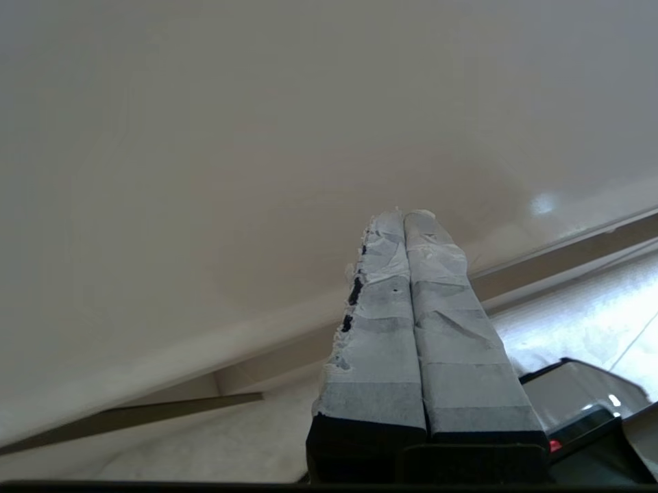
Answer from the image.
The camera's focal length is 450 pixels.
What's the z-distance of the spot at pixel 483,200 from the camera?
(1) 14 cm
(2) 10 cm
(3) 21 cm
3

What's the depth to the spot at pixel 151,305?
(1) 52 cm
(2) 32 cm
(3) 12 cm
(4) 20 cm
4

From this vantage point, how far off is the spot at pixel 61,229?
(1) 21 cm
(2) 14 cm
1

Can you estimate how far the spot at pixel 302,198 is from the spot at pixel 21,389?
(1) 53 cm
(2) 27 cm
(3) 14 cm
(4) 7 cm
3

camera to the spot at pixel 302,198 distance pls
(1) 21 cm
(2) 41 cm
1

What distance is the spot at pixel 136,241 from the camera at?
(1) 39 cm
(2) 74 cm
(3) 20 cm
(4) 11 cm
3

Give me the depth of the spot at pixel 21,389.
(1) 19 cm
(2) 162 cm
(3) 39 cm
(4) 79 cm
1

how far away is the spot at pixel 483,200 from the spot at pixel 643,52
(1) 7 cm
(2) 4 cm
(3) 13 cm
3

